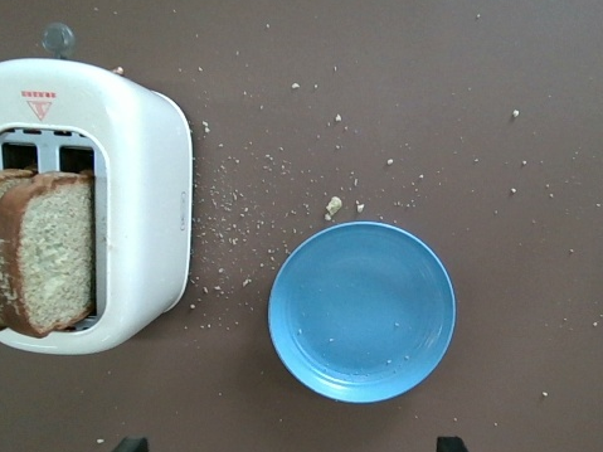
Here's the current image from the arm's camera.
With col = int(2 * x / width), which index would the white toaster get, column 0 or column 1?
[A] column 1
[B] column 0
B

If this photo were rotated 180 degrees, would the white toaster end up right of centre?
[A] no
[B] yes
B

